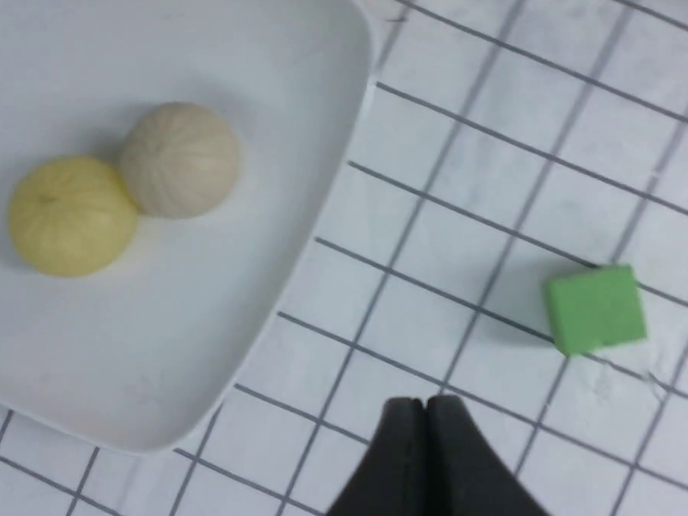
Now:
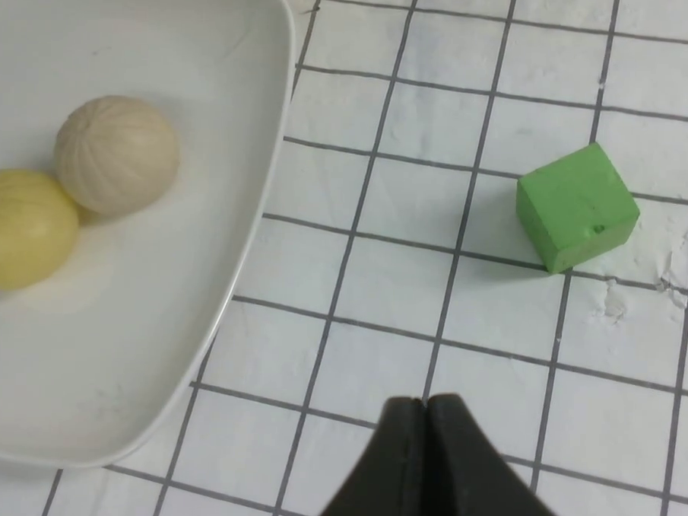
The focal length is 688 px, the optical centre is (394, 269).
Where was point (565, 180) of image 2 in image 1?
[592, 297]
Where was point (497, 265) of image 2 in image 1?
[512, 330]
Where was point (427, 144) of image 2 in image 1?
[476, 196]
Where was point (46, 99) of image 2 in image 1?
[104, 60]
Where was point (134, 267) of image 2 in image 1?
[184, 262]
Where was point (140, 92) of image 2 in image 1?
[201, 75]
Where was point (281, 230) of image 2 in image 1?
[323, 254]
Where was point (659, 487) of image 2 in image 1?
out of view
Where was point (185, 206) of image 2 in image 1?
[236, 211]
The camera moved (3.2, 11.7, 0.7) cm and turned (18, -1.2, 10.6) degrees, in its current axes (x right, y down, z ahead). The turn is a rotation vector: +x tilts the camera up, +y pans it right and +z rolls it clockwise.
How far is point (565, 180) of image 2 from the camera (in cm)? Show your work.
In image 1: (592, 297)
Lens distortion: small
Corrected for the turn = (592, 297) rotated by (-18, 1.2, -10.6) degrees = (642, 481)
Shift in y = 481 − 180 = 301 px
Pixels from centre = 481 − 269 = 212 px
Depth = (focal length × move down − pixels from centre × move ahead) ÷ shift = (688 × 11.7 − 212 × 0.7) ÷ 301 = (8049.6 − 148.4) ÷ 301 = 7901.2 ÷ 301 = 26.2 cm
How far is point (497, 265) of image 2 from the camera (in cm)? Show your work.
In image 1: (512, 330)
Lens distortion: small
Corrected for the turn = (512, 330) rotated by (-18, 1.2, -10.6) degrees = (568, 534)
Shift in y = 534 − 265 = 269 px
Pixels from centre = 534 − 269 = 265 px
Depth = (focal length × move down − pixels from centre × move ahead) ÷ shift = (688 × 11.7 − 265 × 0.7) ÷ 269 = (8049.6 − 185.5) ÷ 269 = 7864.1 ÷ 269 = 29.2 cm
